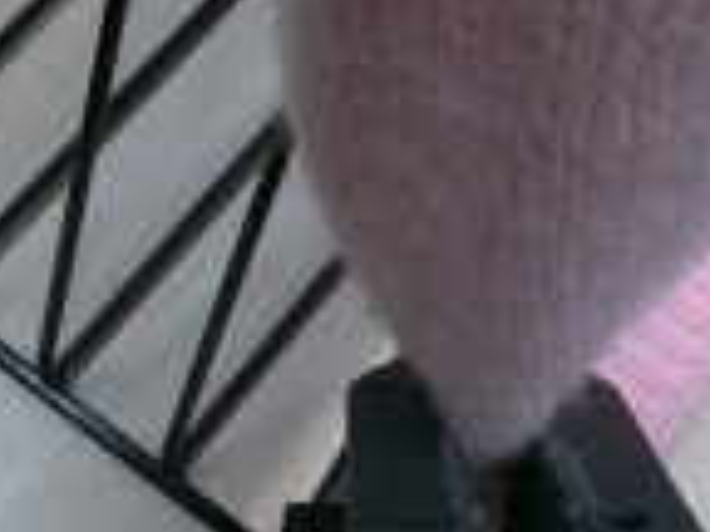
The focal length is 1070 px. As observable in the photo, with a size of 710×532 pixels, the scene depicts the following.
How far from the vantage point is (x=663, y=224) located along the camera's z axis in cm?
7.7

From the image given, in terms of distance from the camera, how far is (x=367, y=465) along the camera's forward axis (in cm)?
8.9

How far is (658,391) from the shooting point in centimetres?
13.7

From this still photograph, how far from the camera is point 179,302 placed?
238 millimetres

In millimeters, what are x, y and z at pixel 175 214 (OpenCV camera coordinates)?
(-40, -11, 246)

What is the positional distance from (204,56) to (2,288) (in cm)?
7.3

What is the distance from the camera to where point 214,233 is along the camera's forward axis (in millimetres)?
245

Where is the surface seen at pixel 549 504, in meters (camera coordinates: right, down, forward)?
(0.016, 0.020, 0.086)

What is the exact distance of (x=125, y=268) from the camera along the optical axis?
24.0 centimetres

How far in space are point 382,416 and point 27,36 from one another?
0.195 metres

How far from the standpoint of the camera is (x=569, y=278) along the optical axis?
8.0cm

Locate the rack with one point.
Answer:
(71,204)

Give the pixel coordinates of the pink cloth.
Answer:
(613, 61)

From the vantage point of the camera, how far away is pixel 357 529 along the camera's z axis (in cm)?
8.0

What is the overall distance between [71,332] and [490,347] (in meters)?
0.165
